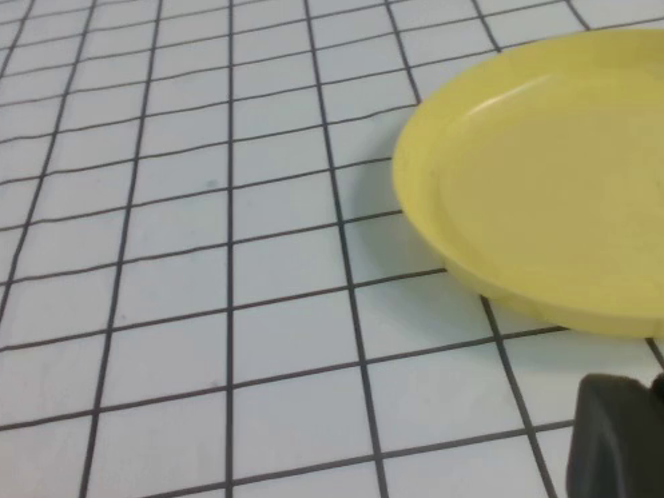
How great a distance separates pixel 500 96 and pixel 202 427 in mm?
212

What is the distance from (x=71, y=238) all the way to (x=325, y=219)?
0.390 feet

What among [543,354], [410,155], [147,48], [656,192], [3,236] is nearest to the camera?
[543,354]

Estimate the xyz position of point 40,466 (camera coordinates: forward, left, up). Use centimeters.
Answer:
(27.6, 10.0, -7.5)

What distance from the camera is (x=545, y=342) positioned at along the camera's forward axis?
277 millimetres

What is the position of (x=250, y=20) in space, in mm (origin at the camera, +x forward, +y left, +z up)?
(509, 51, 143)

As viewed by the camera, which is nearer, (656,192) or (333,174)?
(656,192)

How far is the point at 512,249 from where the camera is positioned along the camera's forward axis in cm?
31.1

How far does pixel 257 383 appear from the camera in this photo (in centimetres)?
28.6

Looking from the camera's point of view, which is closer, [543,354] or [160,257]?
[543,354]

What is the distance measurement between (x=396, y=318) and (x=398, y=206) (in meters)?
0.066

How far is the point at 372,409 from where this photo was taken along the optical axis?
269 mm

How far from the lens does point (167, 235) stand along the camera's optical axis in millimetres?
360

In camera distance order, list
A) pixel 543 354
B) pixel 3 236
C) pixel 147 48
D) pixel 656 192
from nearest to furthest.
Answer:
pixel 543 354, pixel 656 192, pixel 3 236, pixel 147 48

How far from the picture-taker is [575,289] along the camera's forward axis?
0.292 metres

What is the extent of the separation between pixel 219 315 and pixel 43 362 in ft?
0.231

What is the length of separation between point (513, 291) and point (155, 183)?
0.640ft

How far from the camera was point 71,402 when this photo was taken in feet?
0.970

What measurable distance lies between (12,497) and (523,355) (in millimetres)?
177

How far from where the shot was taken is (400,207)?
1.134 ft

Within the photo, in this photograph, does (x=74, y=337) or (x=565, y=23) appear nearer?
(x=74, y=337)

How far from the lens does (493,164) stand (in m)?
0.352

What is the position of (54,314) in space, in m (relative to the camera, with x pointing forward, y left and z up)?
(0.333, 0.115, -0.027)
